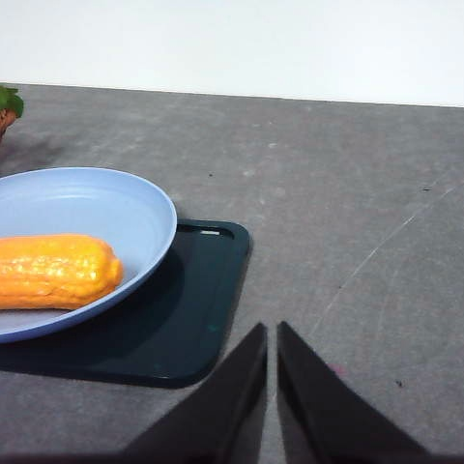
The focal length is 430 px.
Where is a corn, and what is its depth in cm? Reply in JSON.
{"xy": [35, 272], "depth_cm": 26.2}
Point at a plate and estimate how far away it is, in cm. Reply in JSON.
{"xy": [87, 198], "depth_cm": 38.4}
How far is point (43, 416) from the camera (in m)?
0.227
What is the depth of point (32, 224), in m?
0.361
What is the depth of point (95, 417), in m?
0.228
